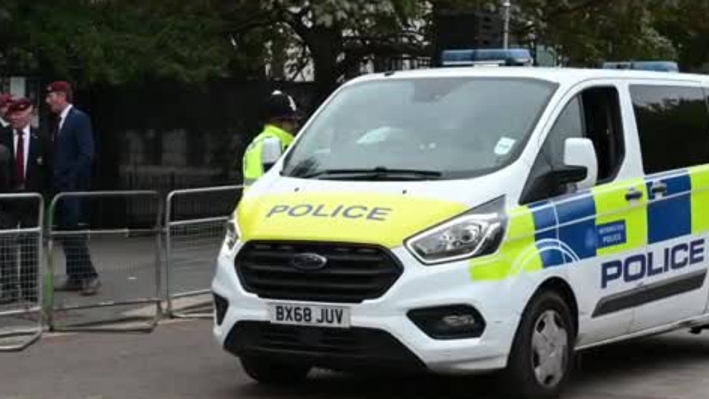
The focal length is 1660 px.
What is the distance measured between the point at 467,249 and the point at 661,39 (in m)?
18.5

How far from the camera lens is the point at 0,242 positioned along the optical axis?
1217cm

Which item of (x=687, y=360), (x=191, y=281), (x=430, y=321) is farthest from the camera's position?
(x=191, y=281)

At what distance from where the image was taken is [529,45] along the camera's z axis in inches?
968

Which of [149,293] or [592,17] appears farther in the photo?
[592,17]

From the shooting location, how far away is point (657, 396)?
9993 mm

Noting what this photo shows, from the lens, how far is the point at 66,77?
877 inches

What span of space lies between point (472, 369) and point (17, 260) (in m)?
4.48

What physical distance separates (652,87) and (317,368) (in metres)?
2.94

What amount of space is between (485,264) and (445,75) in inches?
68.9

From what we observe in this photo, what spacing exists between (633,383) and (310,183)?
8.33 ft

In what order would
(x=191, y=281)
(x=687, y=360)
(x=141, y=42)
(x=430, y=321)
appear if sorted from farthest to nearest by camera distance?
(x=141, y=42), (x=191, y=281), (x=687, y=360), (x=430, y=321)

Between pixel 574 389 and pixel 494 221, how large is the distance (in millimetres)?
1667

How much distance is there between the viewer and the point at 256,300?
9.36 m

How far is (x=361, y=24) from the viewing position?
22106 millimetres

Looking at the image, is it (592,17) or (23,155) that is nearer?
(23,155)

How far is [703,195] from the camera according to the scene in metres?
11.1

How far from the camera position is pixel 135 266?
44.2 ft

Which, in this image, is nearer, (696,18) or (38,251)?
(38,251)

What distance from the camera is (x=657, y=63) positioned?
11.7 meters

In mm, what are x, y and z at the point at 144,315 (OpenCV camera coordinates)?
(-1725, 959, 13689)

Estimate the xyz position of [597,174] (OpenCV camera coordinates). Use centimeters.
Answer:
(147, -15, 1007)

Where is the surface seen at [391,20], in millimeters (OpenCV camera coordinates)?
(486, -2370, 21944)
